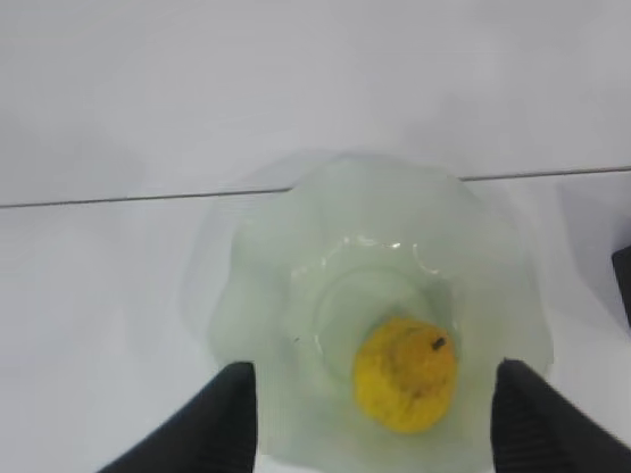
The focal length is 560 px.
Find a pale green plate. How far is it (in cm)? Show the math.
Location: (375, 239)
Opposite edges: (309, 467), (453, 178)
Apparent size = √((453 - 309)² + (467 - 178)²) = 323 px
Physical size ≈ 21.9 cm
Depth = focal length · physical size / apparent size = 560 · 21.9 / 323 = 38.0 cm
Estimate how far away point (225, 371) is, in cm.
11.1
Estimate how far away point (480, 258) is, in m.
0.40
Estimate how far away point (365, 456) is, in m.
0.38
